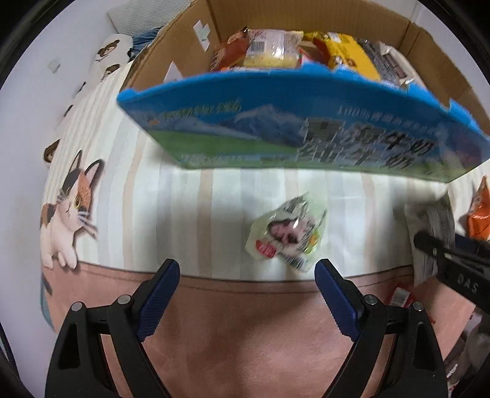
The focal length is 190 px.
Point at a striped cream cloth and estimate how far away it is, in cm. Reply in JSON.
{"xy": [155, 210], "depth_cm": 17.0}
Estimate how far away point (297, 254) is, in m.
0.150
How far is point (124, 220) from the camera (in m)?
0.169
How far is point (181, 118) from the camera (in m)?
0.091
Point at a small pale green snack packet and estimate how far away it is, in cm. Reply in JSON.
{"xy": [290, 232], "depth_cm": 15.1}
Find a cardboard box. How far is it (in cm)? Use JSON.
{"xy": [312, 116], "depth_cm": 8.4}
